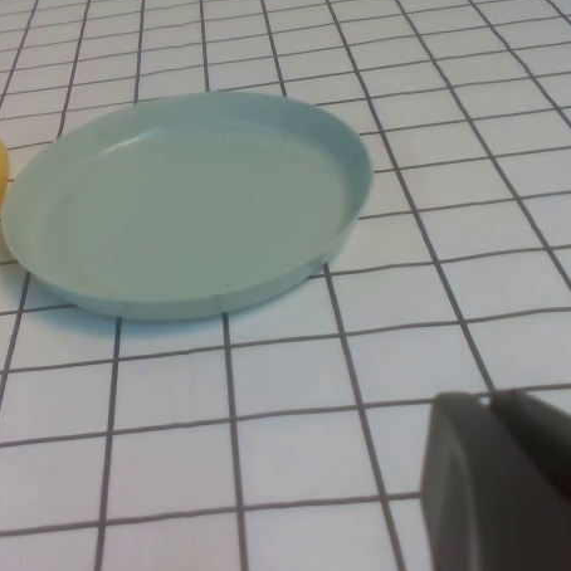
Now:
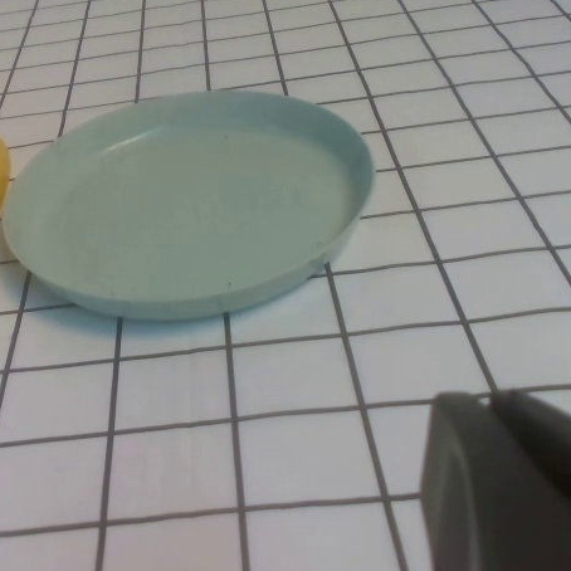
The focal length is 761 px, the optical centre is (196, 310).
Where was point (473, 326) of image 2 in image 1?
[471, 326]
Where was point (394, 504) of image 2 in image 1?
[392, 504]
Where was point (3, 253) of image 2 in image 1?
[2, 253]
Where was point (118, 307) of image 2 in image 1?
[117, 308]
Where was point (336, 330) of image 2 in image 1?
[334, 330]
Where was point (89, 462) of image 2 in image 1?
[88, 462]
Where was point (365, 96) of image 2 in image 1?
[363, 97]
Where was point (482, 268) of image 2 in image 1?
[480, 268]
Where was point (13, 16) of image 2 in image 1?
[12, 18]
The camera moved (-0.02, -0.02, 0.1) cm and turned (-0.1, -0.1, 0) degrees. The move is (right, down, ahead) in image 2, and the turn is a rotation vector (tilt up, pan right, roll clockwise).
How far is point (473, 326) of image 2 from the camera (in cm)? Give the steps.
Match in image 1: (471, 326)
Lens distortion: small
Corrected for the turn = (471, 326) rotated by (0.1, 0.1, 0) degrees = (472, 325)
Shift in x = 472 - 473 = -1 px, too small to triangulate
Depth ≈ 31.4 cm
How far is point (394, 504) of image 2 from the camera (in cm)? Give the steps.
Match in image 1: (392, 504)
Lens distortion: small
Corrected for the turn = (392, 504) rotated by (0.1, 0.1, 0) degrees = (393, 503)
Shift in x = 393 - 394 = -1 px, too small to triangulate
Depth ≈ 25.6 cm
